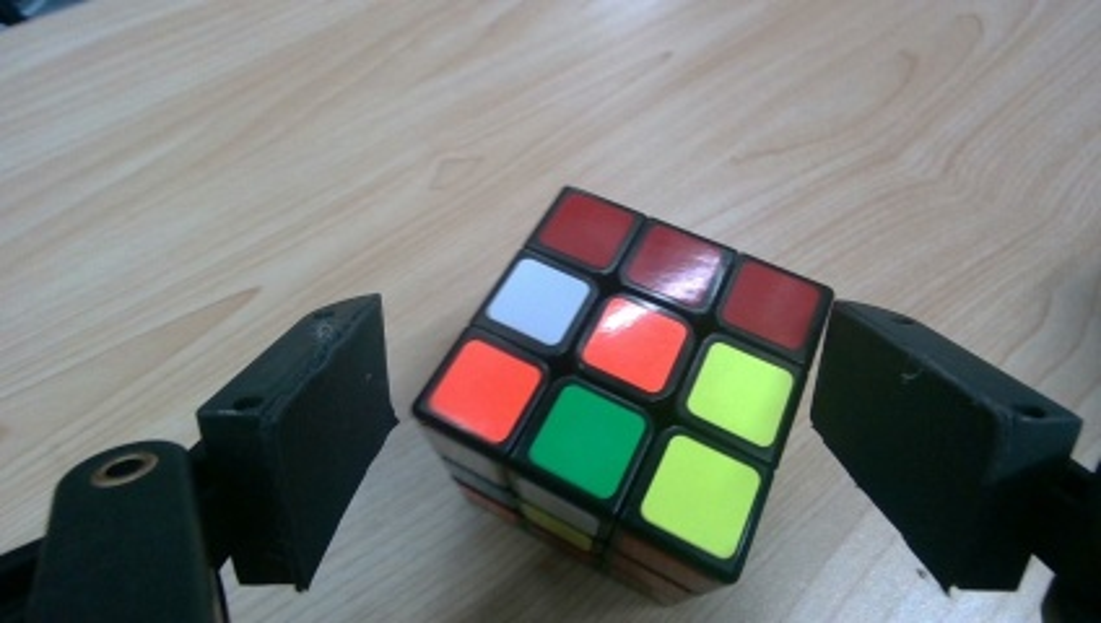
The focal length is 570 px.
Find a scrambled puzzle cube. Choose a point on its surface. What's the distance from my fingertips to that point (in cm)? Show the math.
Where the fingertips would meet: pixel (598, 349), depth ≈ 11.4 cm
Scrambled puzzle cube: pixel (606, 408), depth ≈ 9.1 cm
Ahead = object depth − fingertip depth = 9.1 − 11.4 = -2.3 cm
Right of the fingertips ≈ -0.1 cm
Down from the fingertips ≈ 0.8 cm
Straight-line distance = √(ahead² + right² + down²) = √((-2.3)² + (-0.1)² + 0.8²) = 2.4 cm
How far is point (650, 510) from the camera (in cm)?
8.3
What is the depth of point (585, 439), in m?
0.09
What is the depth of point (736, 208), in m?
0.18
